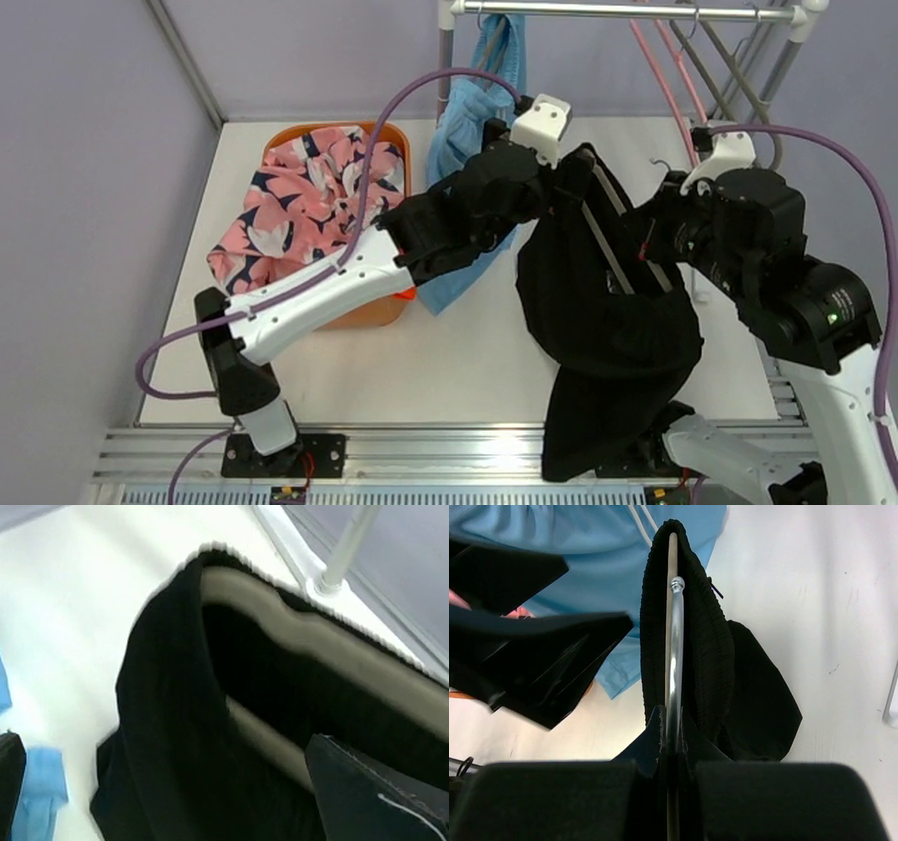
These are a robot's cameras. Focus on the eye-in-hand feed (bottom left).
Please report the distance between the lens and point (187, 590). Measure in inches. About 7.2 inches
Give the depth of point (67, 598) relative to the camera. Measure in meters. About 0.594 meters
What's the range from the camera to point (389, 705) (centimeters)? About 16.1 centimeters
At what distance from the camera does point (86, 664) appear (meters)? About 0.555 meters
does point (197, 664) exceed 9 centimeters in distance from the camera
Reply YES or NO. YES
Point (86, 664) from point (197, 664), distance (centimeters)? About 39.6 centimeters
